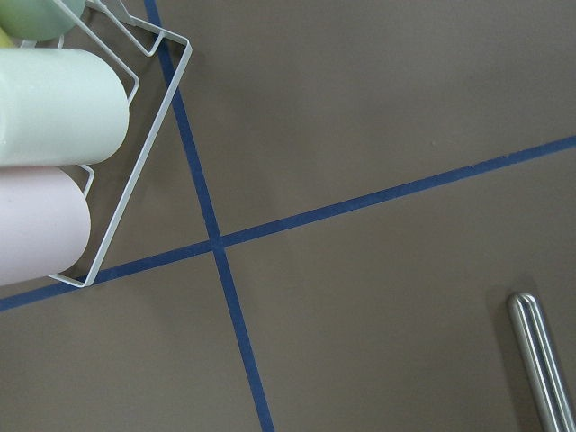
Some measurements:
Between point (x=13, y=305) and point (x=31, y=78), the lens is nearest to point (x=31, y=78).
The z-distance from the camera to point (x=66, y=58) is 24.9 cm.
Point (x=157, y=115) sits 35.7 cm from the camera.
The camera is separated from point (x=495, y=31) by 37.8 cm.
